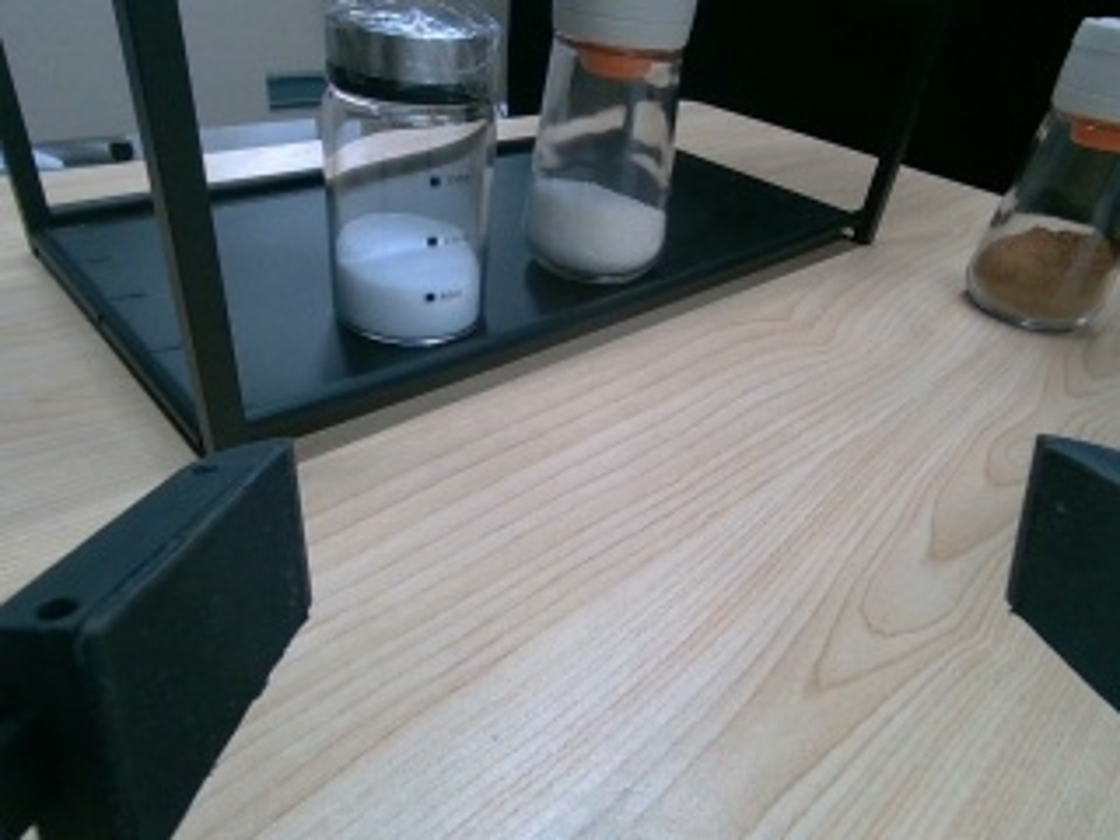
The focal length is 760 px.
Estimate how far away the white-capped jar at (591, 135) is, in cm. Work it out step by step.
True size ≈ 7.0 cm
Endpoints: (539, 129), (675, 146)
Size in pixels = √((675 − 539)² + (146 − 129)²) = 137 px
Distance = focal length × true size / size in pixels = 760 × 7.0 / 137 = 38.8 cm
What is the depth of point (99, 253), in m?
0.388
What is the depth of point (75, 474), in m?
0.267
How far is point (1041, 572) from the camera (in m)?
0.096
